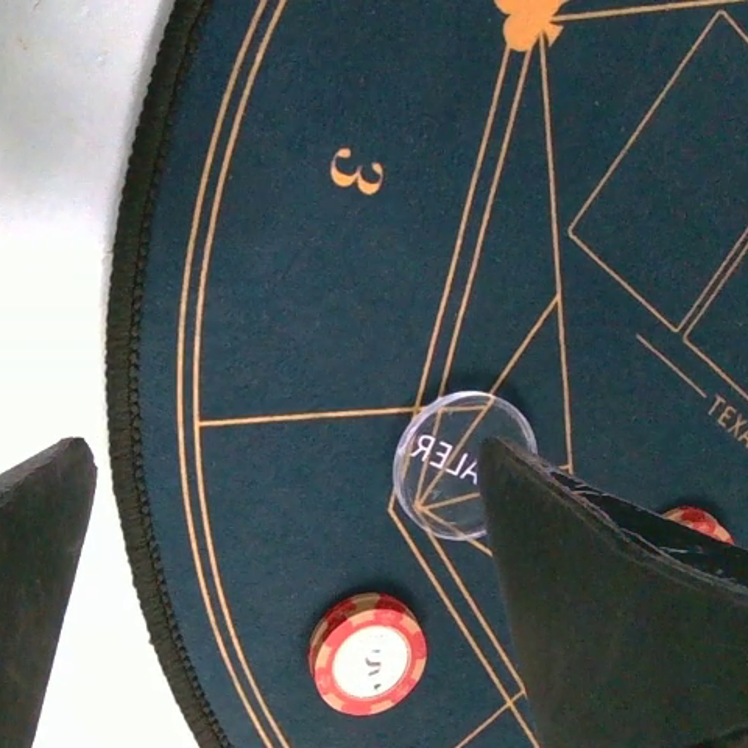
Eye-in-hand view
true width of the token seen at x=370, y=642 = 3.9cm.
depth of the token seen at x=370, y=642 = 22.3cm.
